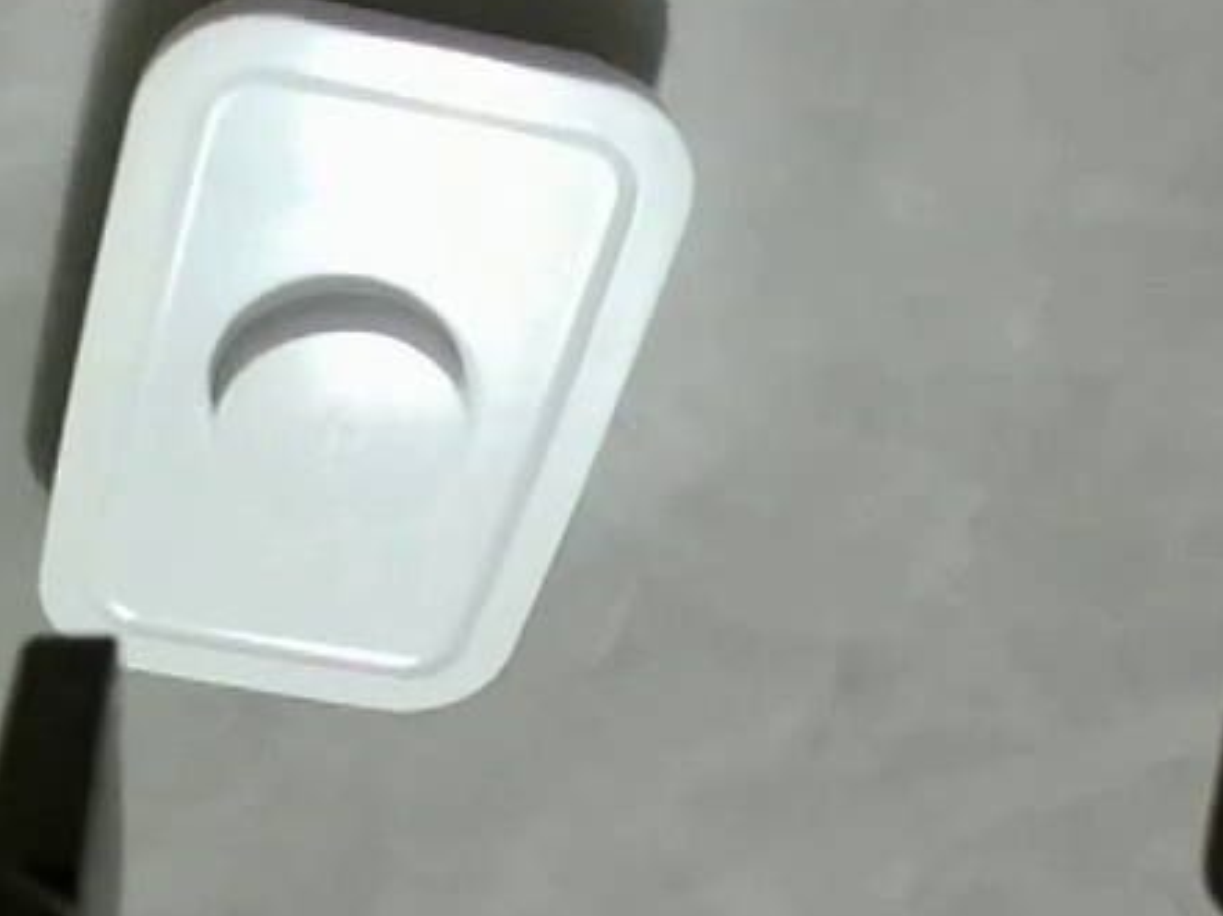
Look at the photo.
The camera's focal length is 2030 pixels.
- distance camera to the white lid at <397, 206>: 38 cm
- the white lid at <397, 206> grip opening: 11 cm
